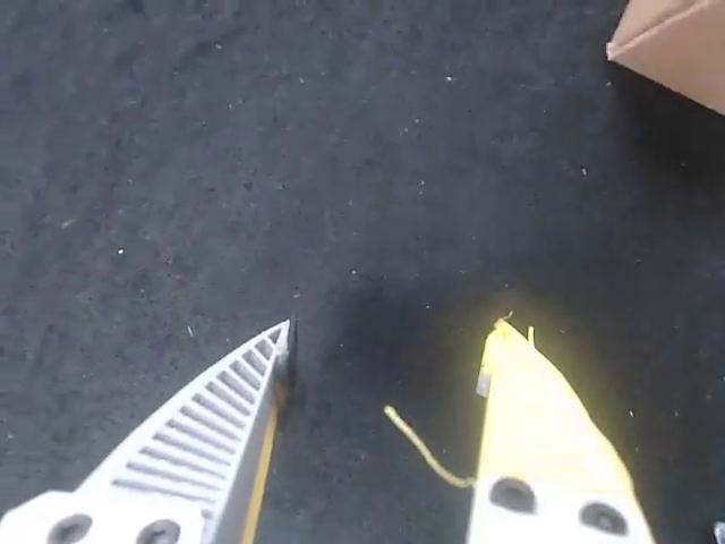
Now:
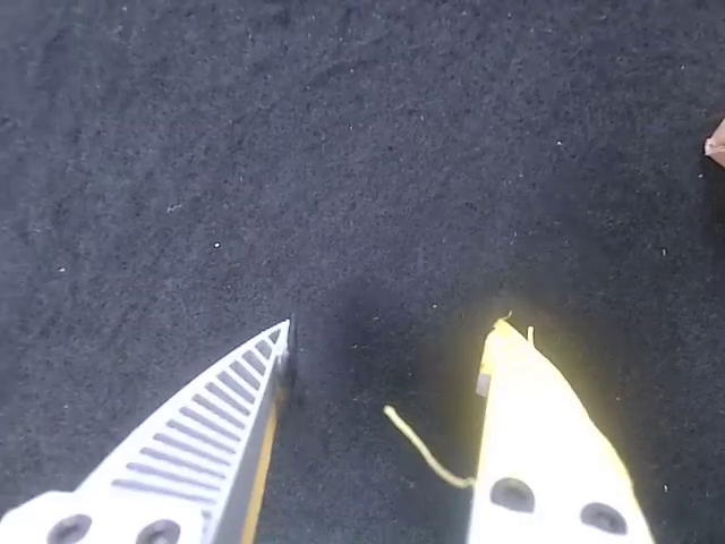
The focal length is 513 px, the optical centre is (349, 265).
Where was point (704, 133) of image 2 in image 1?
[603, 37]
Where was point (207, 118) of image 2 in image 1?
[86, 125]
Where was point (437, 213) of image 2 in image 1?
[338, 177]
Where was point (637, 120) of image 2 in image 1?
[529, 39]
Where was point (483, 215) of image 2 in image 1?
[385, 170]
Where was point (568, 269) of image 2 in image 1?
[483, 208]
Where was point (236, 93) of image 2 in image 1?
[109, 94]
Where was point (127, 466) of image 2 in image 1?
on the gripper
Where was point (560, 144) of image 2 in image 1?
[452, 80]
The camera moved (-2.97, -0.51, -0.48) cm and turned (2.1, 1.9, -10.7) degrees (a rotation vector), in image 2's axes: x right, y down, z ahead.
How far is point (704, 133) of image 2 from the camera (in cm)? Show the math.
Same point in image 1: (603, 37)
Lens distortion: small
Corrected for the turn = (603, 37) rotated by (-2.1, -1.9, 10.7) degrees = (614, 110)
Shift in x = 614 − 704 = -90 px
Pixels from centre = 614 − 349 = 265 px
Depth = (focal length × move right − pixels from centre × move ahead) ÷ shift = (513 × (-2.97) − 265 × (-0.48)) ÷ (-90) = (-1523.61 − (-127.2)) ÷ (-90) = -1396.41 ÷ (-90) = 15.5 cm
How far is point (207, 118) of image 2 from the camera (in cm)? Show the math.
Same point in image 1: (86, 125)
Lens distortion: small
Corrected for the turn = (86, 125) rotated by (-2.1, -1.9, 10.7) degrees = (97, 95)
Shift in x = 97 − 207 = -110 px
Pixels from centre = 97 − 349 = -252 px
Depth = (focal length × move right − pixels from centre × move ahead) ÷ shift = (513 × (-2.97) − (-252) × (-0.48)) ÷ (-110) = (-1523.61 − 120.96) ÷ (-110) = -1644.57 ÷ (-110) = 15.0 cm
